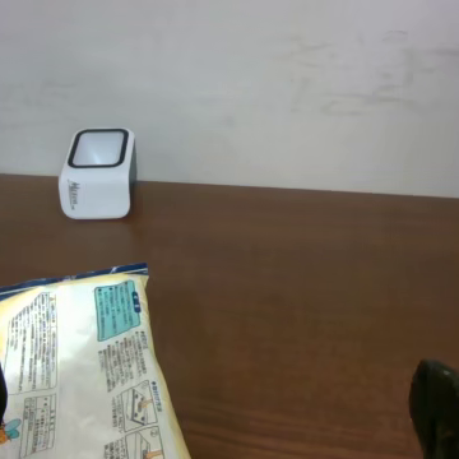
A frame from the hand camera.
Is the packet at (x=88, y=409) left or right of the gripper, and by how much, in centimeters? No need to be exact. 7 to the left
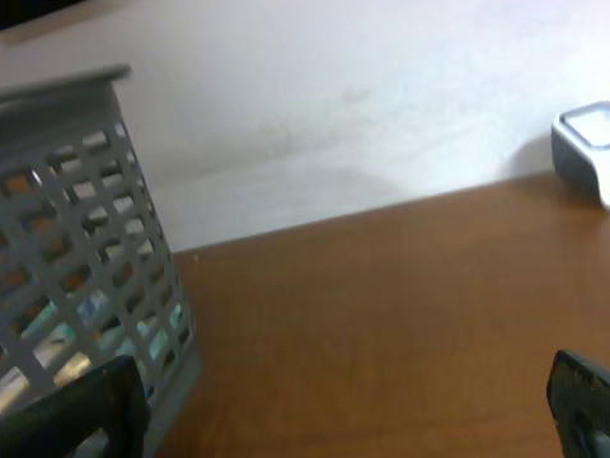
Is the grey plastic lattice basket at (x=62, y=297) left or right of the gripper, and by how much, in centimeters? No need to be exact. 18 to the left
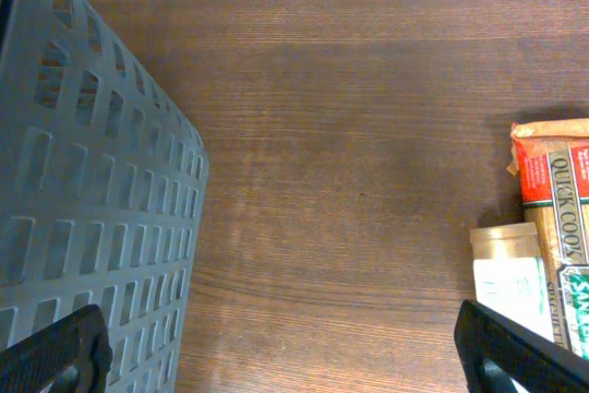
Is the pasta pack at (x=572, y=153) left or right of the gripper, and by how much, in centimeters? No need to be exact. 24 to the right
